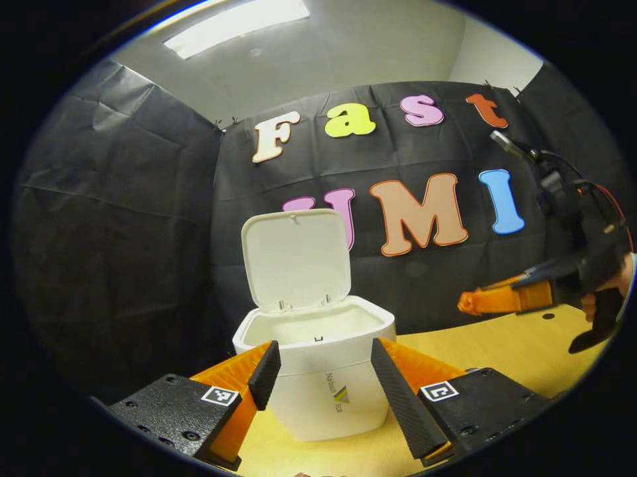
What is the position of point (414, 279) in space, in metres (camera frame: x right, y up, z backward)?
(0.330, -0.160, -0.656)

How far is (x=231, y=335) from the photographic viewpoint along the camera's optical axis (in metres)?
0.903

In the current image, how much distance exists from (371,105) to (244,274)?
3.397ft

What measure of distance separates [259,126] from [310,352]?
1137 mm

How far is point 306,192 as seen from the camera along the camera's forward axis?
2.586 feet

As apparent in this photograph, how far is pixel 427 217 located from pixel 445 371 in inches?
26.02

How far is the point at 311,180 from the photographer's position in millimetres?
786

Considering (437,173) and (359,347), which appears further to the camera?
(437,173)

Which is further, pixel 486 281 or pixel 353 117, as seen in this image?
pixel 353 117

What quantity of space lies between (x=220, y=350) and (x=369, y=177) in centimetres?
108.5

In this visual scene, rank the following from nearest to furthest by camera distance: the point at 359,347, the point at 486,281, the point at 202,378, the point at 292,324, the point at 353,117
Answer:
the point at 202,378, the point at 359,347, the point at 292,324, the point at 486,281, the point at 353,117

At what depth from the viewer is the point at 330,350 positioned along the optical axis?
0.192 m

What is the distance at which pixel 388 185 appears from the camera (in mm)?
683

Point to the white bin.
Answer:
[323,371]

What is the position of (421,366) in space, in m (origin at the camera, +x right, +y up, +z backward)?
(0.057, -0.082, -0.086)

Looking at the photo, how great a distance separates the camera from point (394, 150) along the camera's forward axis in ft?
2.269

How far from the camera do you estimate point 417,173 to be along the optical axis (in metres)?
0.653

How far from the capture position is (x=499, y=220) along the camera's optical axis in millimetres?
533
